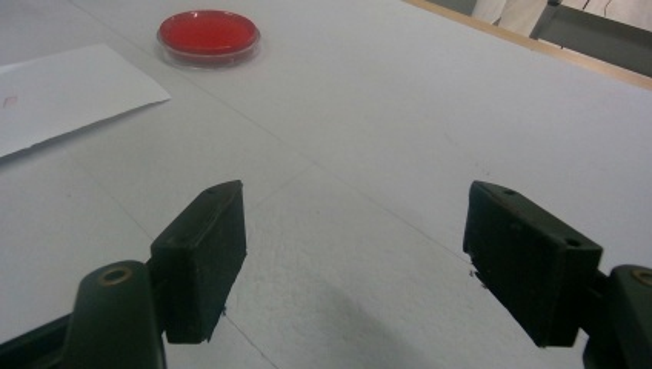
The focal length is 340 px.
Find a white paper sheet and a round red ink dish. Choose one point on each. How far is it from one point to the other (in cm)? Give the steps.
White paper sheet: at (71, 88), depth ≈ 21.7 cm
Round red ink dish: at (209, 39), depth ≈ 26.0 cm
Offset in the image plane ≈ 9.1 cm
Depth offset = 26.0 - 21.7 = 4.3 cm
Distance = sqrt(offset in the image plane^2 + depth offset^2) = sqrt(9.1^2 + 4.3^2) = 10.1 cm
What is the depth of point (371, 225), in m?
0.170
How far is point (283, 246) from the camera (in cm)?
15.6
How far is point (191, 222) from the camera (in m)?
0.074
